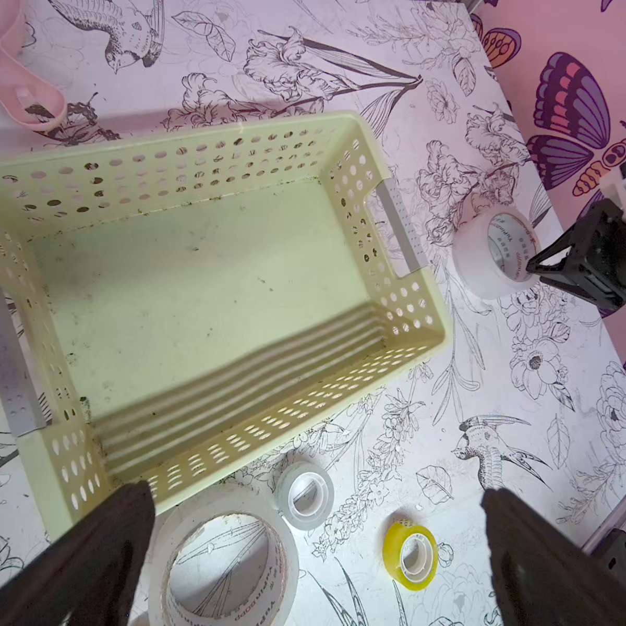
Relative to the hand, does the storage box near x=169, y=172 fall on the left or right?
left
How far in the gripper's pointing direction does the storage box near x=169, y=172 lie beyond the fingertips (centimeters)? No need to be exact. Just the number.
22
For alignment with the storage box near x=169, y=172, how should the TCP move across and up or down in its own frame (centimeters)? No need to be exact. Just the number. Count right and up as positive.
[-11, 5]
